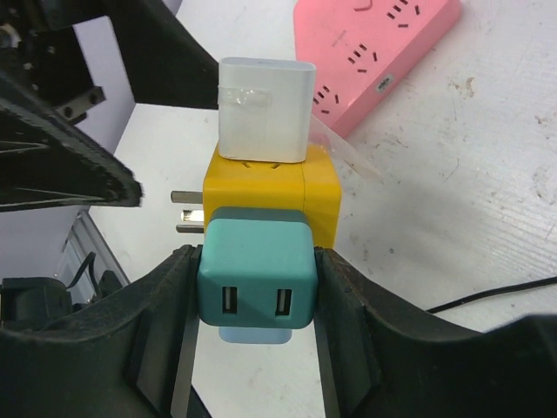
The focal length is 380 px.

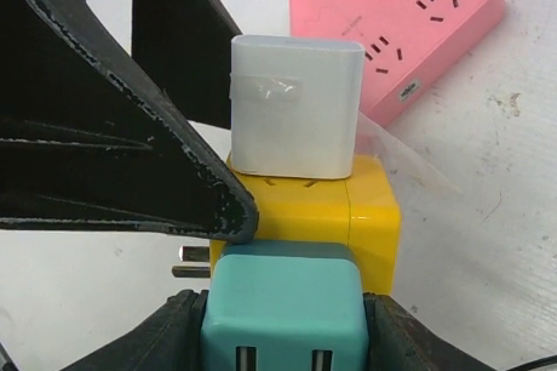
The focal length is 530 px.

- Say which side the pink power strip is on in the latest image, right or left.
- Right
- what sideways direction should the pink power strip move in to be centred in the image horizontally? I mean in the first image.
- Left
